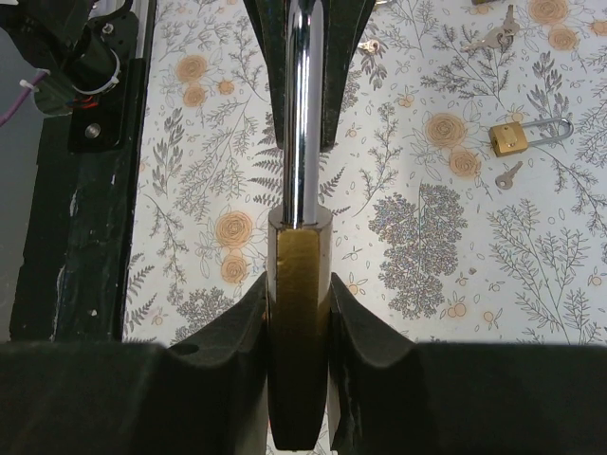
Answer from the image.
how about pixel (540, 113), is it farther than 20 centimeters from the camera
yep
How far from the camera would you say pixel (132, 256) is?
39.1 centimeters
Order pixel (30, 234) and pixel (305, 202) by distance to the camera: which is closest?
pixel (305, 202)
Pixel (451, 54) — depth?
39.9 centimeters
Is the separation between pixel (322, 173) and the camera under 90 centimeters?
yep
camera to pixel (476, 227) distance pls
34.6 centimeters
